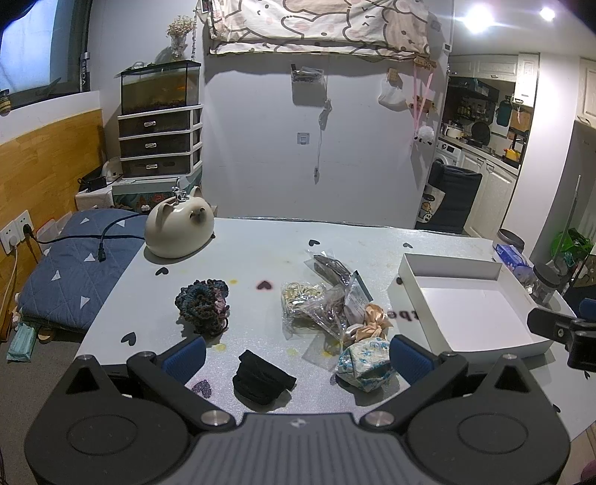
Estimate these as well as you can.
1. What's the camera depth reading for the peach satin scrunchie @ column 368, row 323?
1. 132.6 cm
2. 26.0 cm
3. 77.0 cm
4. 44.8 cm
4. 44.8 cm
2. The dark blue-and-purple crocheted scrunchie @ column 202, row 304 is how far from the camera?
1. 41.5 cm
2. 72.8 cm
1. 41.5 cm
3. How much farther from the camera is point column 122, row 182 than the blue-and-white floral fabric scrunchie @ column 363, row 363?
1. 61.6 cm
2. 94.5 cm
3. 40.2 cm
1. 61.6 cm
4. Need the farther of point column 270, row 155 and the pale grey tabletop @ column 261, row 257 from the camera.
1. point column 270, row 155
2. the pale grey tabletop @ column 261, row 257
1. point column 270, row 155
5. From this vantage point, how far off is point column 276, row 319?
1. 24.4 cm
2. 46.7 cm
2. 46.7 cm
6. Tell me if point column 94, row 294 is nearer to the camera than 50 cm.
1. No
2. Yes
1. No
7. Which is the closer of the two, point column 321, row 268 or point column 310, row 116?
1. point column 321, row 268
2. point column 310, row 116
1. point column 321, row 268
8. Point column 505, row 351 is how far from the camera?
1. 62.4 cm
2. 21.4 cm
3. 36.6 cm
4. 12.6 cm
3. 36.6 cm
